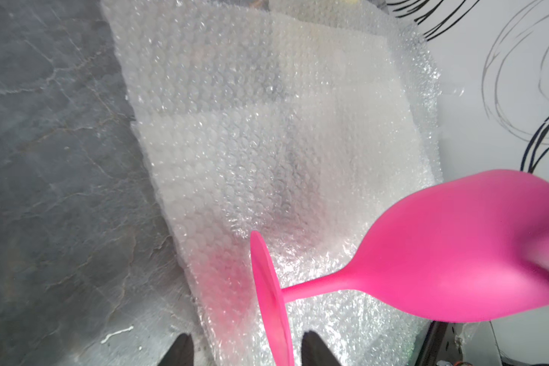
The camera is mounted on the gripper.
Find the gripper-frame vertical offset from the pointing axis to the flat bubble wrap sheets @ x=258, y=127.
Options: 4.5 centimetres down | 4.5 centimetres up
4.5 centimetres up
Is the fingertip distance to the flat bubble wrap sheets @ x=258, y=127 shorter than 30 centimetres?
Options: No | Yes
Yes
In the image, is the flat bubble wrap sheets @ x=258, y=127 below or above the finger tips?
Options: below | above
above
